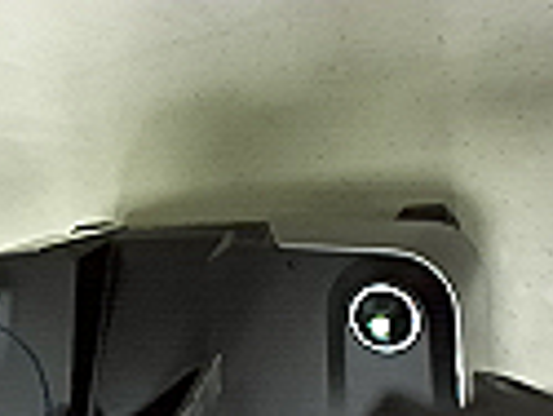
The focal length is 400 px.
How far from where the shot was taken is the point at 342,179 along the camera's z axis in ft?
2.060

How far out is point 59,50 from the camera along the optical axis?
2.912ft

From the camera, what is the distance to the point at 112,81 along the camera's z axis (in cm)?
82.6

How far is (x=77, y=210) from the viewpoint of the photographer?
0.879m

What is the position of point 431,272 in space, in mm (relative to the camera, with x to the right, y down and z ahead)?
(121, 50, 310)

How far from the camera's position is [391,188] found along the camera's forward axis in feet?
1.951

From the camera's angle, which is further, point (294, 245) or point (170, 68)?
point (170, 68)

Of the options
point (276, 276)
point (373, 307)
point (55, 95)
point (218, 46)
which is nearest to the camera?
point (373, 307)

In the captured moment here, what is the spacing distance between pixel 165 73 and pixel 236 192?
0.278 metres

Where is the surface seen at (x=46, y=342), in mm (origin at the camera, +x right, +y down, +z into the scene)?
(-282, 166, 495)

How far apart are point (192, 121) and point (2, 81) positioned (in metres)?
0.576

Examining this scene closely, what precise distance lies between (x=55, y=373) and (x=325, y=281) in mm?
361

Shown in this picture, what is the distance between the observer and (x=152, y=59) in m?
0.781

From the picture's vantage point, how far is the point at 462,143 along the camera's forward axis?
1.816 feet

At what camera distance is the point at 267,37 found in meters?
0.679

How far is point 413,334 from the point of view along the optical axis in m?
0.308

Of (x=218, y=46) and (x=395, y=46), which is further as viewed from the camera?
(x=218, y=46)

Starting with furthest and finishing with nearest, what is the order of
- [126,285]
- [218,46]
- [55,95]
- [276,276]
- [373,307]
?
[55,95] > [218,46] > [126,285] > [276,276] > [373,307]

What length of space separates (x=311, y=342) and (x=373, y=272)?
0.278ft

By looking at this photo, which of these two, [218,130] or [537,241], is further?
[218,130]

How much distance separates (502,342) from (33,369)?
1.970 ft

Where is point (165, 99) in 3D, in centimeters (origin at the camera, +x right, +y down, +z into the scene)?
(-21.2, -20.8, 77.0)

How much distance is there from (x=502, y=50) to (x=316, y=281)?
1.403 ft
